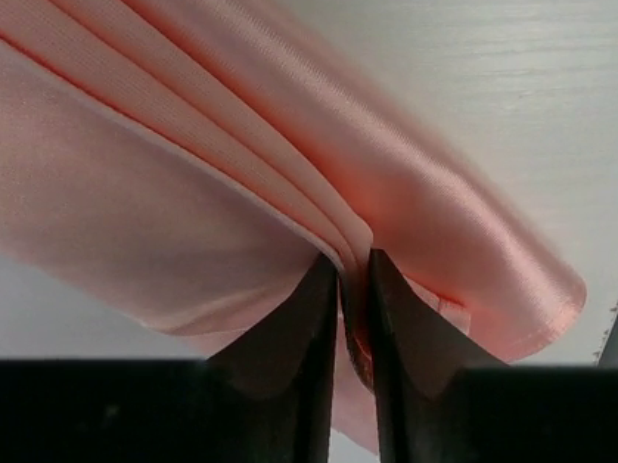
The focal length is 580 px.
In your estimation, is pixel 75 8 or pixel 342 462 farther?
pixel 342 462

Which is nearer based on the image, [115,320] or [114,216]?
[114,216]

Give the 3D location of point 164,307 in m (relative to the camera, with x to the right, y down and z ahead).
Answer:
(-0.038, 0.020, 0.159)

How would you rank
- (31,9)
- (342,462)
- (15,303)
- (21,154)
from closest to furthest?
(31,9)
(21,154)
(15,303)
(342,462)

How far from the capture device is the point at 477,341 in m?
0.16

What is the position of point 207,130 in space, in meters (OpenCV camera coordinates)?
(-0.021, -0.021, 0.123)

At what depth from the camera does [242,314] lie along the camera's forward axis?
160mm

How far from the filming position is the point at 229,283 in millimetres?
153

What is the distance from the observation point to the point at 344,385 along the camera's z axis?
0.558 feet

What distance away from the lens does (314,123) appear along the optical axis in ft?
0.40

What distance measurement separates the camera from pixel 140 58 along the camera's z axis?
0.377ft

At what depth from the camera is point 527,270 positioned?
0.14m

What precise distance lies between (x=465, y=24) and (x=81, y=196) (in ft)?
0.31

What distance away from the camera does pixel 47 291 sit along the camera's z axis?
0.16 m

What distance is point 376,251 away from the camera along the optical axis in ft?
0.47

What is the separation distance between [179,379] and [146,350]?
0.484 feet

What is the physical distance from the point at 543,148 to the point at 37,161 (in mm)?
116

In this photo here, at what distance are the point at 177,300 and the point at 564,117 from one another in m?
0.11

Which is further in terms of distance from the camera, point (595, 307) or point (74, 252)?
point (595, 307)

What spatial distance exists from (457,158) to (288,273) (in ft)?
0.17

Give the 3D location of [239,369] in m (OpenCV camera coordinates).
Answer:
(-0.009, 0.018, 0.077)

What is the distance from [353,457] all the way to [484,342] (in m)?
0.09

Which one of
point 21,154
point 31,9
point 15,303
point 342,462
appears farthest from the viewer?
point 342,462
